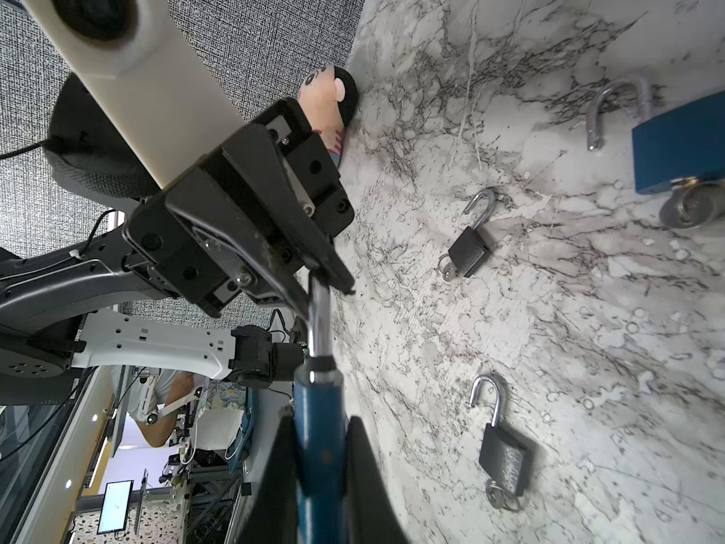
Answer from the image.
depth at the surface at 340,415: 3.0 inches.
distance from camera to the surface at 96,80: 3.6 inches.
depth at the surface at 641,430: 6.9 inches.
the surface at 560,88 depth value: 9.0 inches.
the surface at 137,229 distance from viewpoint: 4.6 inches.
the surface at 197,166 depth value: 4.6 inches.
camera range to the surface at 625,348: 7.2 inches.
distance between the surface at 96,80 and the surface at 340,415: 5.1 inches.
